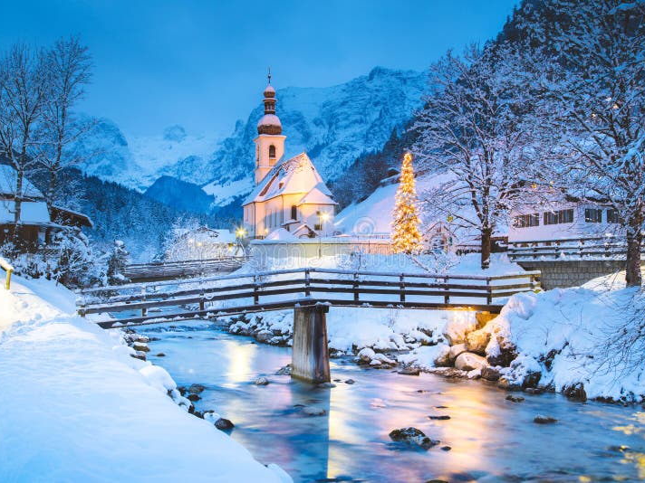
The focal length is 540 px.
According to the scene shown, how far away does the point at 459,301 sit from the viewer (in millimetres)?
27967

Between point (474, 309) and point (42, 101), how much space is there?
950 inches

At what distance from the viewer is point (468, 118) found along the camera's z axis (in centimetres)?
3012

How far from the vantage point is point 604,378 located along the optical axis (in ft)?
55.4

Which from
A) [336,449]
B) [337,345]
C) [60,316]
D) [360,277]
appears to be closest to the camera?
[336,449]

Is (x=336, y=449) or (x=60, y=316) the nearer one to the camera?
(x=336, y=449)

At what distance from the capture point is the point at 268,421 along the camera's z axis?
14606 millimetres

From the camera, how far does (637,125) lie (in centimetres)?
1689

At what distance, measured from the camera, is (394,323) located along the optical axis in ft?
89.6

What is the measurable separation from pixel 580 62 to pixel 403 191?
889 inches

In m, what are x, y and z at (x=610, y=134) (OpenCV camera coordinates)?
(9.20, -3.44, 17.49)

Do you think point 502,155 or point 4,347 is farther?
point 502,155

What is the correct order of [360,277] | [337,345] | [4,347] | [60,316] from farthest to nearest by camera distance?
[360,277]
[337,345]
[60,316]
[4,347]

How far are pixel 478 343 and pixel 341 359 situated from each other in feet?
19.9

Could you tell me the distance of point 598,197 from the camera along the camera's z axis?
64.8 feet

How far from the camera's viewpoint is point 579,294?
66.0ft

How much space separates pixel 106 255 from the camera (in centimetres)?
3210

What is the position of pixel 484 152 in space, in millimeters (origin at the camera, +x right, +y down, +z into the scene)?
(8690, -4797, 29199)

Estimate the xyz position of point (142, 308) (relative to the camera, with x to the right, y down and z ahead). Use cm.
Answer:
(-581, 218, 1724)

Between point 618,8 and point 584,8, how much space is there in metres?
9.12

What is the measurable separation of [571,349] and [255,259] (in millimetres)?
33971

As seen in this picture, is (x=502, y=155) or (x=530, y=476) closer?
(x=530, y=476)

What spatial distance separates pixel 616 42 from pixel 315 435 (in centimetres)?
1431
